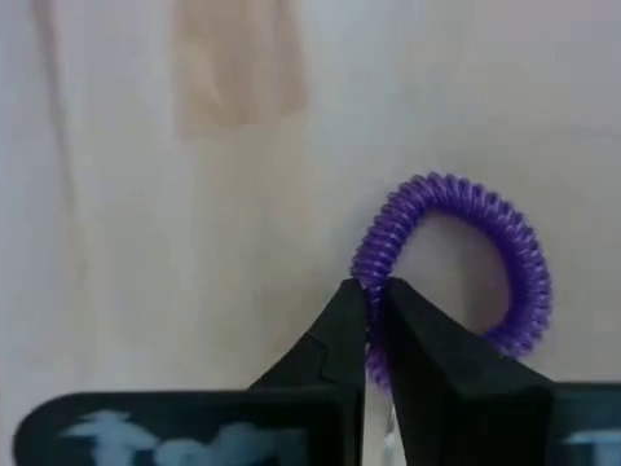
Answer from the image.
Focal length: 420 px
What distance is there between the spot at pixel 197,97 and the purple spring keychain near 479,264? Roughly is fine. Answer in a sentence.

Taking depth into account, the spot at pixel 197,97 and the purple spring keychain near 479,264 are 4 inches apart.

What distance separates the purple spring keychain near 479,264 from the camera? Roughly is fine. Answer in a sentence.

The depth of the purple spring keychain near 479,264 is 4 inches.

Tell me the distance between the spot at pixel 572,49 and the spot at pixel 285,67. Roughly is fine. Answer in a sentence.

The spot at pixel 572,49 and the spot at pixel 285,67 sit about 3 inches from each other.

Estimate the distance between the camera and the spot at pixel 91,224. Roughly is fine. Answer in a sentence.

The spot at pixel 91,224 lies at roughly 6 inches from the camera.

